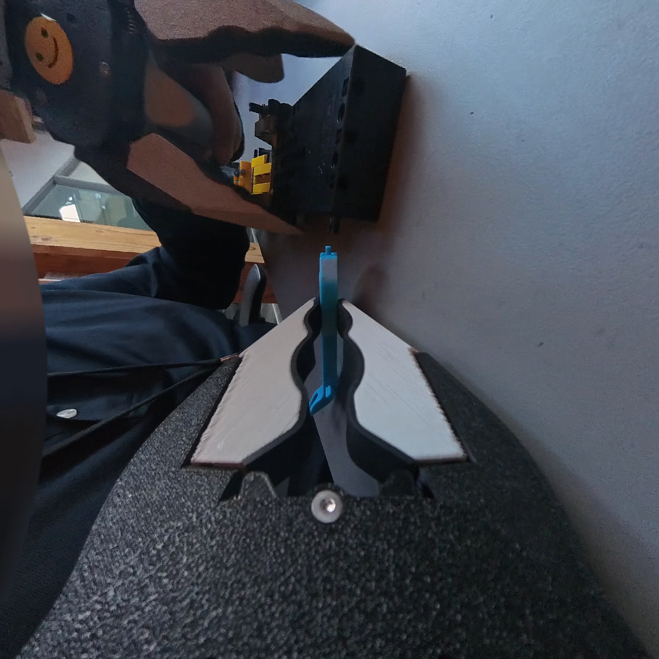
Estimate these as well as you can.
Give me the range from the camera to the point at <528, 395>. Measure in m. It's about 0.072 m away.
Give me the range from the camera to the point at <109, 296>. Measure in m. It's about 0.334 m away.
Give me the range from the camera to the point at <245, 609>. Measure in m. It's about 0.040 m away.
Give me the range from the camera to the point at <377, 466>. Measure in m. It's about 0.070 m away.
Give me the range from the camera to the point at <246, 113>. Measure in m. It's about 0.409 m away.
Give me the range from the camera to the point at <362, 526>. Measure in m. It's about 0.049 m away.
